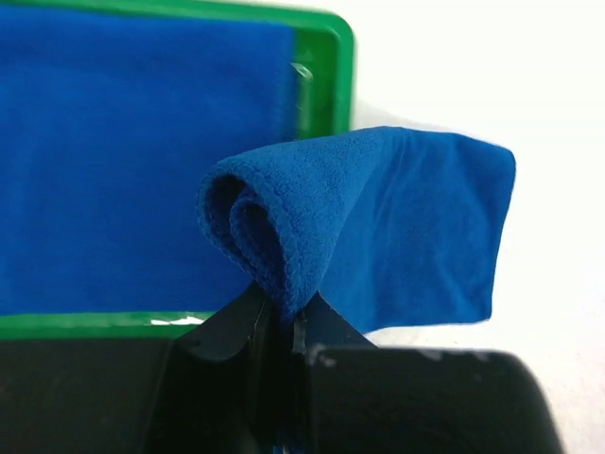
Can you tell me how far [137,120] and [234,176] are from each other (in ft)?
0.456

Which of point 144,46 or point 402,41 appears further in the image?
point 402,41

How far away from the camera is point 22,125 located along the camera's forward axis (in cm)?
20.3

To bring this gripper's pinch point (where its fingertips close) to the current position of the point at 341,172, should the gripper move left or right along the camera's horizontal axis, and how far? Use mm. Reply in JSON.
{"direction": "right", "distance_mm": 20}

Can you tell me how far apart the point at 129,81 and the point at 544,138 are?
13.01 inches

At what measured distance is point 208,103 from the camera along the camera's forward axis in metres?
0.212

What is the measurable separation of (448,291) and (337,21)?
0.206m

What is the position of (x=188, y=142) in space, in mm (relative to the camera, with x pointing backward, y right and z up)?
(-215, -65, 52)

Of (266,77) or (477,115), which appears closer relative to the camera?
(266,77)

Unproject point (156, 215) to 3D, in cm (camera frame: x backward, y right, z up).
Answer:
(-22.0, -8.5, 1.0)

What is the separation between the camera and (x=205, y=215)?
109mm

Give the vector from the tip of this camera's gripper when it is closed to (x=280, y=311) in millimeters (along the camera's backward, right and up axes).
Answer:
(53, 0, -4)

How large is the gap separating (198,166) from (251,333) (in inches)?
6.23

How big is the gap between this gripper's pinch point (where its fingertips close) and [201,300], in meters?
0.104

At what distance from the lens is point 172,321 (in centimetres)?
23.4

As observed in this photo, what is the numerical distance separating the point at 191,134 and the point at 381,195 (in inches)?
4.97

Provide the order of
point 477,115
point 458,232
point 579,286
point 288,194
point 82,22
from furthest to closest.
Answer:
point 579,286 → point 477,115 → point 458,232 → point 82,22 → point 288,194

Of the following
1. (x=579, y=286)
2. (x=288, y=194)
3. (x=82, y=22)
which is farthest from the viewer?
(x=579, y=286)

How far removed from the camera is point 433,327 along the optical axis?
0.329 meters

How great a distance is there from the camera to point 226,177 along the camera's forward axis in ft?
0.341

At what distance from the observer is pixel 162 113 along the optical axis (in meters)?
0.211

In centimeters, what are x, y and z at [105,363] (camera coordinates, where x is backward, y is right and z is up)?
(-3.2, -1.7, -1.2)

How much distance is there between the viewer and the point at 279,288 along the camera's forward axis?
0.343 feet

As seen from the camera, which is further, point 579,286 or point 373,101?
point 579,286

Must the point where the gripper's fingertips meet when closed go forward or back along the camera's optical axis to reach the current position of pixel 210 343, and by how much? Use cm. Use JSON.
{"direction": "back", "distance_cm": 7.6}

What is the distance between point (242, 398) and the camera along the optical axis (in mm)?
52

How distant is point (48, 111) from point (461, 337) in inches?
13.96
